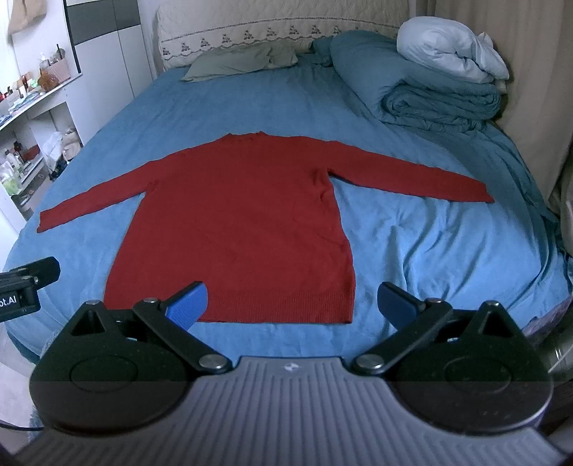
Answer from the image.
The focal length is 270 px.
- the spot at (278, 27) vs the spot at (385, 357) nearer: the spot at (385, 357)
- the spot at (191, 33) distance to camera: 1.287m
- measured depth of the spot at (405, 435): 0.038m
- 3D distance between the spot at (405, 435) and the spot at (191, 33): 2.007m
- greater camera distance (the spot at (186, 48), the spot at (427, 318)): the spot at (186, 48)
- range the spot at (478, 299) to the spot at (427, 318): 0.352m
- camera depth of the spot at (478, 299): 0.330m
